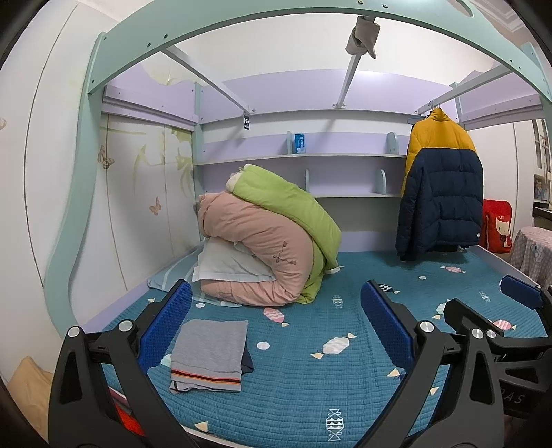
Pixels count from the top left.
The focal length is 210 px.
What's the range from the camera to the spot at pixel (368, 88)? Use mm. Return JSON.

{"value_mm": 1042}

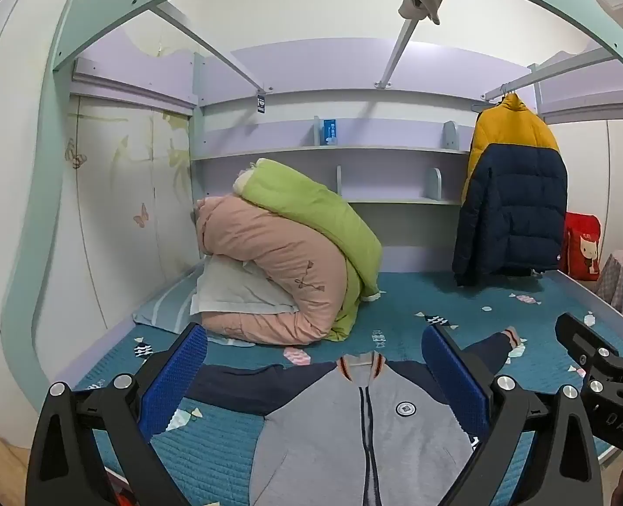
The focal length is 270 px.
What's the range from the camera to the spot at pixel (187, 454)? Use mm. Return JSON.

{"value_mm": 398}

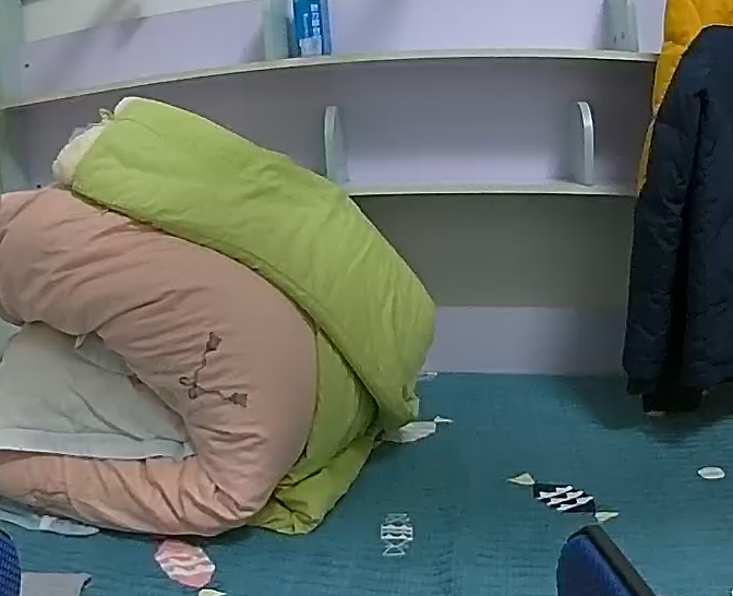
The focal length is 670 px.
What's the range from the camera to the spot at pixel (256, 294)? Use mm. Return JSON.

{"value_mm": 829}

